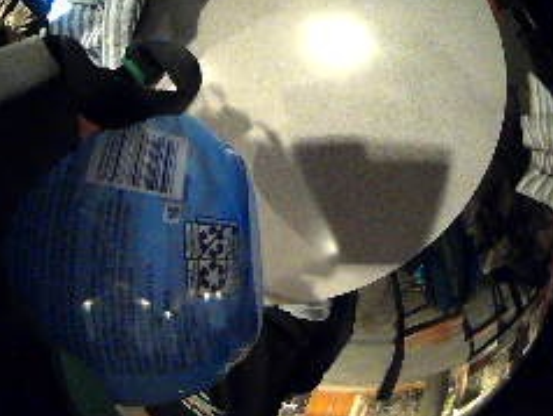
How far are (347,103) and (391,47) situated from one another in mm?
44

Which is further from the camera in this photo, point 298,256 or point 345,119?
point 298,256

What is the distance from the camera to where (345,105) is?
0.09m

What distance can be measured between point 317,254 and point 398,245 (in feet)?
0.22

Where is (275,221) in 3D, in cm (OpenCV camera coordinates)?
(-0.1, 1.1, 14.3)

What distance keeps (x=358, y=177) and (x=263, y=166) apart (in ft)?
0.21

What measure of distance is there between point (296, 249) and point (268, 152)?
86 mm

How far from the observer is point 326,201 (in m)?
0.12

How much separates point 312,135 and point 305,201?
0.05m

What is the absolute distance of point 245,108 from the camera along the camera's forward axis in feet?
0.34

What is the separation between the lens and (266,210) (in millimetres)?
141

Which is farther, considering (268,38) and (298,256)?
(298,256)

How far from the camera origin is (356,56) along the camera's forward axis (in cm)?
6.9

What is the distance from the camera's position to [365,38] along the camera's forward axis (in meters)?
0.06

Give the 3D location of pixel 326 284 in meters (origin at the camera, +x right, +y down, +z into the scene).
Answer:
(0.049, 0.075, 0.164)

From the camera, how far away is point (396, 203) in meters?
0.11

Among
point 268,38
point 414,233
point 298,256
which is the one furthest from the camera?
point 298,256

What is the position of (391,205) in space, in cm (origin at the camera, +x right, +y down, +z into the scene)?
(7.8, 0.0, 10.8)

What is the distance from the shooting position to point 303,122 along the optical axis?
98 mm

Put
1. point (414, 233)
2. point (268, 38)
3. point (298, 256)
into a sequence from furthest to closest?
point (298, 256) → point (414, 233) → point (268, 38)

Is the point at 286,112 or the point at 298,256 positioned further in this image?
the point at 298,256

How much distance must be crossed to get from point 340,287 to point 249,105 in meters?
0.17

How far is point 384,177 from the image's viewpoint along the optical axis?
101 millimetres
